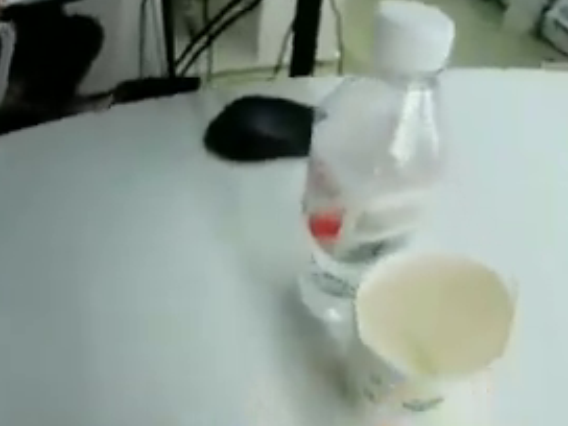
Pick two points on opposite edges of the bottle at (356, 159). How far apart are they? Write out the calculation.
Actual size ≈ 5.7 cm
Opposite edges: (309, 154), (441, 170)
Size in pixels = √((441 − 309)² + (170 − 154)²) = 133 px
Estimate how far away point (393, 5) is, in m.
0.146
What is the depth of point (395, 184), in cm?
17.4
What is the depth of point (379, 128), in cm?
16.4
